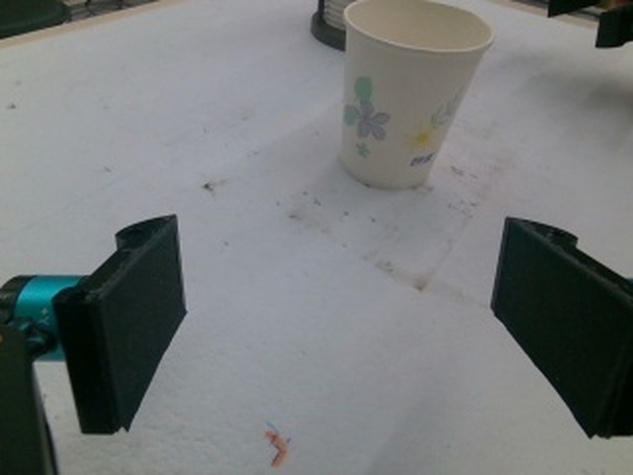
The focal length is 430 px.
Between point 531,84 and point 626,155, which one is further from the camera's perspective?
point 531,84

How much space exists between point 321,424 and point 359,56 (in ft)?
0.510

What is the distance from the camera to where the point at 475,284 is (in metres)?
0.196

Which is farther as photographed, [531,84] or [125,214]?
[531,84]

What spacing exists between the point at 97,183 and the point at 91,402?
0.584ft

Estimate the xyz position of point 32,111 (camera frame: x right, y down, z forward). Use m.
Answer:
(-0.181, -0.080, 0.266)

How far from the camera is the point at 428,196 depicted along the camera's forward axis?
0.783 feet

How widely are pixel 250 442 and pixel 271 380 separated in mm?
22

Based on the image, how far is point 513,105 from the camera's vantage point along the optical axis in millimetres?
332

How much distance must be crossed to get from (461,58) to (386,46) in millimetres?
32

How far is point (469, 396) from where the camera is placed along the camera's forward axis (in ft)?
0.512

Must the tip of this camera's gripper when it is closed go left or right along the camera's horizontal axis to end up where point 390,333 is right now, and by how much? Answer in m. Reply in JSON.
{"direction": "right", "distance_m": 0.024}

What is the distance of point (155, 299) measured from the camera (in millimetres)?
89

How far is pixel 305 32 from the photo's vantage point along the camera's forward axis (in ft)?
1.330

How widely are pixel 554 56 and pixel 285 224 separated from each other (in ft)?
1.197

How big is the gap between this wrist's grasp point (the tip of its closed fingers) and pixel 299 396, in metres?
0.061

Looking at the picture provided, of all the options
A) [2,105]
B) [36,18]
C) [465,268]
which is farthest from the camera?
[36,18]

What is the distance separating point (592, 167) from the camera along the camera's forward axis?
279mm

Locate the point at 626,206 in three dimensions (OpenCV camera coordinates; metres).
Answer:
(0.177, -0.018, 0.251)

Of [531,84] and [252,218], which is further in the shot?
[531,84]

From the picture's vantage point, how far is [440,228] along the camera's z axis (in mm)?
221

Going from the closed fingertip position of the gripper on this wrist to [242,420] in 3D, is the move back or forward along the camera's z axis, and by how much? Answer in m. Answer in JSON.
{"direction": "forward", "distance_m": 0.027}

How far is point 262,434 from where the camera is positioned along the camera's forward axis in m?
0.139

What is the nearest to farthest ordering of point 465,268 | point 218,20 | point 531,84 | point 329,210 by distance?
point 465,268
point 329,210
point 531,84
point 218,20

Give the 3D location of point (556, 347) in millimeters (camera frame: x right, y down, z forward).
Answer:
(47, 22, 86)

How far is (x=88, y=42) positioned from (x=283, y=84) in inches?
6.83

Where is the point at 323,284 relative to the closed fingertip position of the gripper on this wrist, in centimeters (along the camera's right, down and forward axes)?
(-0.3, 1.3, 7.4)
